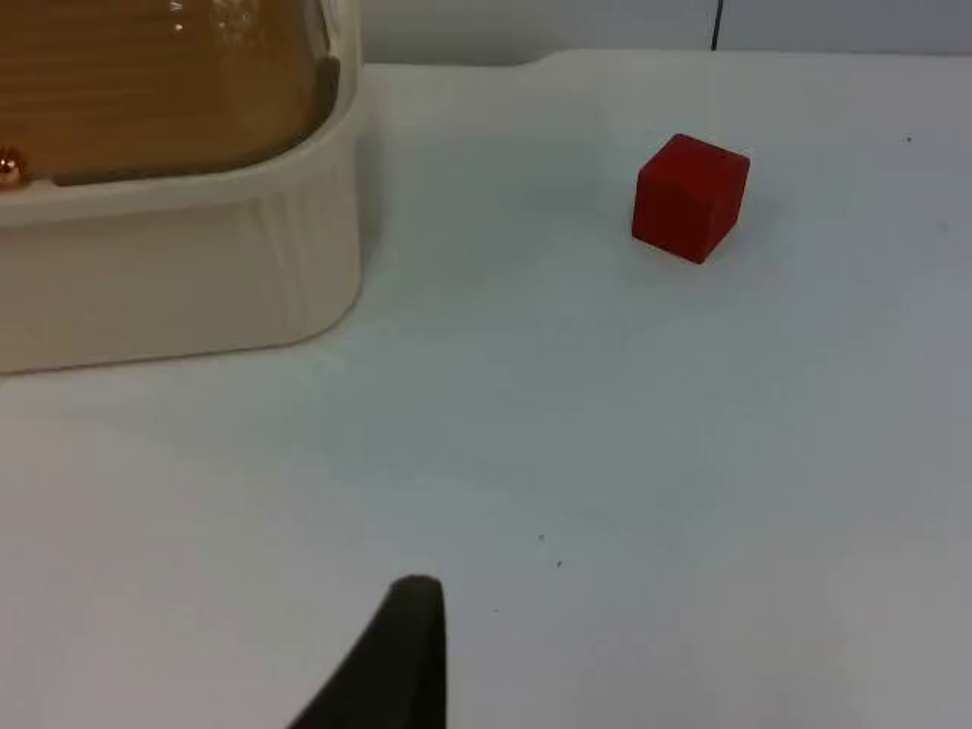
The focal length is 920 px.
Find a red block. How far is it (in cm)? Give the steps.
Position in the image: (693, 183)
Opposite edges: (669, 251), (707, 144)
Apparent size = sqrt((707 - 669)^2 + (251 - 144)^2) = 114 px
True size ≈ 6.7 cm
Depth = focal length * true size / apparent size = 920 * 6.7 / 114 = 54.1 cm
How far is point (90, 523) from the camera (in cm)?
47.0
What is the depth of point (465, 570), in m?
0.443
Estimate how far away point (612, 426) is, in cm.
49.5
